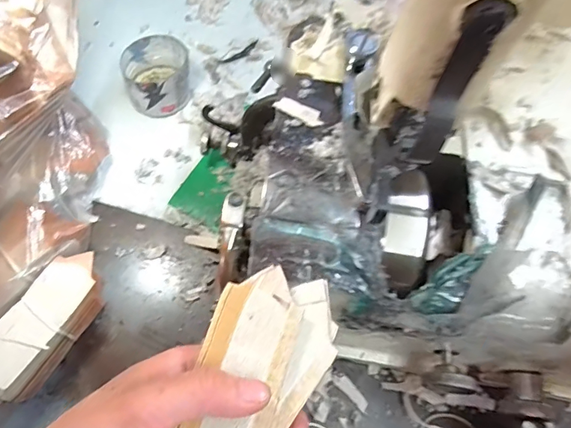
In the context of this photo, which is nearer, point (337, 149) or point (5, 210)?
point (337, 149)

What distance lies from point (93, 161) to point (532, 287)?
0.346 meters

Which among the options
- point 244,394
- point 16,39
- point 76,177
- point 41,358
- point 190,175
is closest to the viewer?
point 244,394

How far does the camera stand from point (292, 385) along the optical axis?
8.29 inches

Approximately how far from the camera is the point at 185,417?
0.589ft

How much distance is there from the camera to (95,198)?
15.95 inches

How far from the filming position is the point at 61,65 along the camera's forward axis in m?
0.312

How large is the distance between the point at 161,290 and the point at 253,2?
0.381 metres

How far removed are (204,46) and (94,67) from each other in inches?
5.14

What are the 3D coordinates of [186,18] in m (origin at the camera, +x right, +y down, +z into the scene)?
(-0.124, -0.242, 0.527)

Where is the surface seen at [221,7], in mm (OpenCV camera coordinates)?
(-82, -259, 538)

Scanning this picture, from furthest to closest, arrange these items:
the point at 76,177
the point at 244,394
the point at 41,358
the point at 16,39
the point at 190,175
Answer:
the point at 190,175 → the point at 76,177 → the point at 41,358 → the point at 16,39 → the point at 244,394

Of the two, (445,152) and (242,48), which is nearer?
(445,152)

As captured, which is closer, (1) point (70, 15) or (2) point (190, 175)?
(1) point (70, 15)

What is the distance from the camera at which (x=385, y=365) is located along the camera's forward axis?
1.222 ft

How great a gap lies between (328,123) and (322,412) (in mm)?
224

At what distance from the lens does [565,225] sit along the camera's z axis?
0.943 ft

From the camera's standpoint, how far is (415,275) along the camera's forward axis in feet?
0.921

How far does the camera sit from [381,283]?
27.1 centimetres

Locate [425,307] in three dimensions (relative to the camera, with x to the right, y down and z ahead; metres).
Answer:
(0.084, 0.057, 0.280)

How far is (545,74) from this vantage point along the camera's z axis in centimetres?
34.3

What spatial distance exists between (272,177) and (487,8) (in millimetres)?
147
